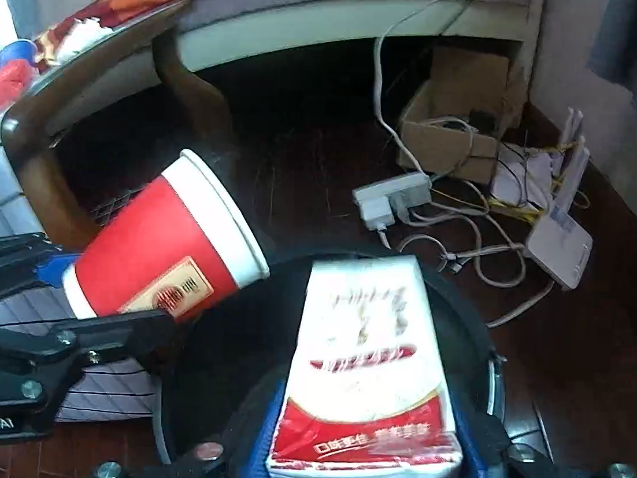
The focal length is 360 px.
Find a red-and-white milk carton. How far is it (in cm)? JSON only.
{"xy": [365, 385], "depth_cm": 10.0}
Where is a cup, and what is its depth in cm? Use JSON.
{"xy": [169, 252], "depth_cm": 12.2}
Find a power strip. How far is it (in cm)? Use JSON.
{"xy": [394, 194], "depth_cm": 59.9}
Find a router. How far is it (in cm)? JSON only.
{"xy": [562, 240], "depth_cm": 53.7}
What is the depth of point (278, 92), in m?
0.807
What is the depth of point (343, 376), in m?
0.102
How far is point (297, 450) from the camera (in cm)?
8.5
